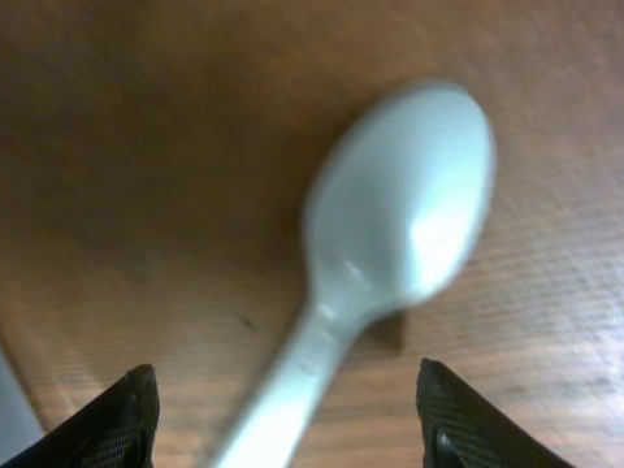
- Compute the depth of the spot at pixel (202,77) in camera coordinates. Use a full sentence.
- Relative to the camera, the spot at pixel (202,77) sits at a depth of 98 mm.
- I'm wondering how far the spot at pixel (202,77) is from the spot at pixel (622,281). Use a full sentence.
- The spot at pixel (622,281) and the spot at pixel (202,77) are 104 mm apart.
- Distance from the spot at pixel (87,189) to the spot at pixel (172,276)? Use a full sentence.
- The distance of the spot at pixel (172,276) from the spot at pixel (87,189) is about 34 mm.
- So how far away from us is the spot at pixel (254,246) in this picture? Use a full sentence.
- The spot at pixel (254,246) has a depth from the camera of 110 mm.
